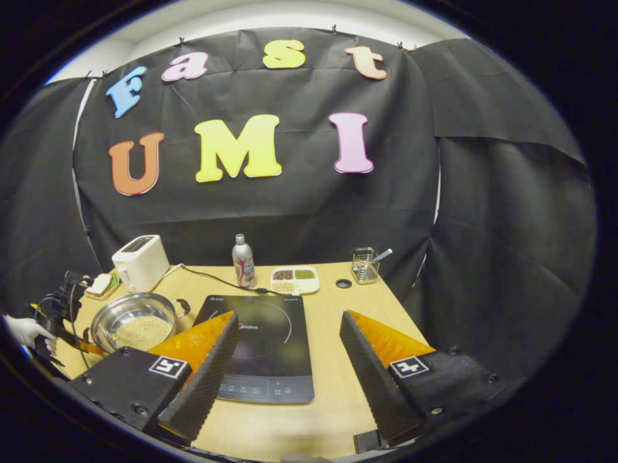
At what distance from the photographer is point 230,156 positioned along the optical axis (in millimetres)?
714

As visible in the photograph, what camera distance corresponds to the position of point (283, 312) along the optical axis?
1.528 ft

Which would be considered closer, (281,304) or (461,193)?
(281,304)

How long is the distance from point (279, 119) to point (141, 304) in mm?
867

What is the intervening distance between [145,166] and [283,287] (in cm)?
81.8

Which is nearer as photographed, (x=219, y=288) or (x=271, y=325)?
(x=271, y=325)

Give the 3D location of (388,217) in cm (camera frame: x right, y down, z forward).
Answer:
(34.5, -7.2, 85.3)

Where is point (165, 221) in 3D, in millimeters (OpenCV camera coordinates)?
(-611, -53, 734)

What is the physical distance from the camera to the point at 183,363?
0.192 ft

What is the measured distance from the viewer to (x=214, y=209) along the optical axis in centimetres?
75.9

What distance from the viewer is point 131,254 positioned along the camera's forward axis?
1.604 ft

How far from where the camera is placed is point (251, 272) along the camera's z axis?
634mm

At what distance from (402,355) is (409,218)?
89.0 cm

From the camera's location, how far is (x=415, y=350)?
8.1 centimetres

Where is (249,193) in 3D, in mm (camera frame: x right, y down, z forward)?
(-226, -165, 763)

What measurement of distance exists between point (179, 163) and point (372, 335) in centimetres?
89.2

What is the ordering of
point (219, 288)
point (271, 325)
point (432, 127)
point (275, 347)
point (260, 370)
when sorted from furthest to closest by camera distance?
point (432, 127), point (219, 288), point (271, 325), point (275, 347), point (260, 370)

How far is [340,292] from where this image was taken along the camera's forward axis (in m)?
0.62

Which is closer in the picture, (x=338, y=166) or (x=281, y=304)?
(x=281, y=304)

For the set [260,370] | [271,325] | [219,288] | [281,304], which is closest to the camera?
[260,370]

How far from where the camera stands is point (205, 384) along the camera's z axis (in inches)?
2.26

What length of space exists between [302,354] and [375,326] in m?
0.30

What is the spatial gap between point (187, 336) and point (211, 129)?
33.46 inches
